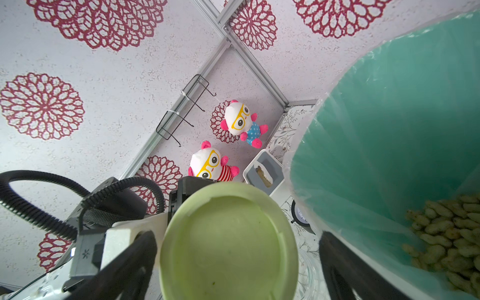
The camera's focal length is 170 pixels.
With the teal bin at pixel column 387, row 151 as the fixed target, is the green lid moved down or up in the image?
up
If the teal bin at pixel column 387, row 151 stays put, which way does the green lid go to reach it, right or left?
right
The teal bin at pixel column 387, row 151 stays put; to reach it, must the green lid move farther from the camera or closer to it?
farther
